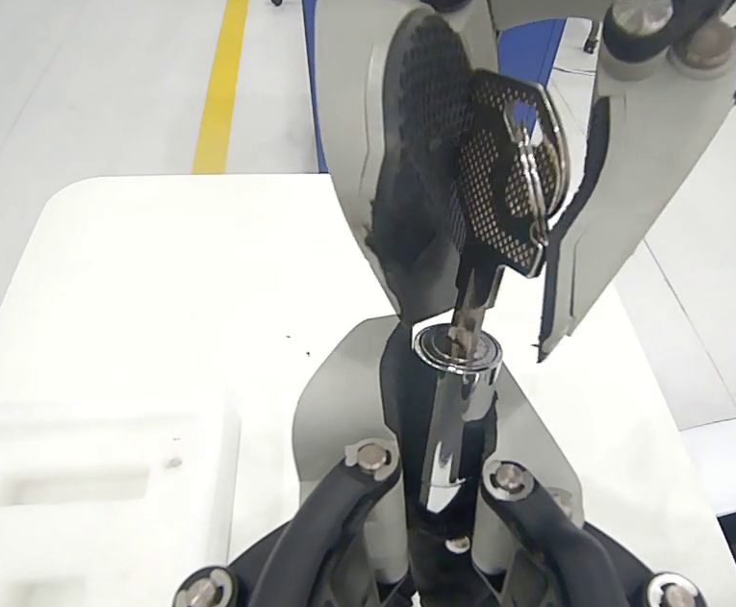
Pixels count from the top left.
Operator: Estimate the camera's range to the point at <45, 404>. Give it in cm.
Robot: Roughly 35.7 cm from the viewpoint.
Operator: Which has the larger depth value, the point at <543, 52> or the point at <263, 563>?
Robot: The point at <543, 52>, by depth.
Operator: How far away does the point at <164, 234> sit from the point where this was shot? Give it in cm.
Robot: Roughly 51.3 cm.
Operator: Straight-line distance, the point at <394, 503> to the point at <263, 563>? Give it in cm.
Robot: 2.6 cm or so.
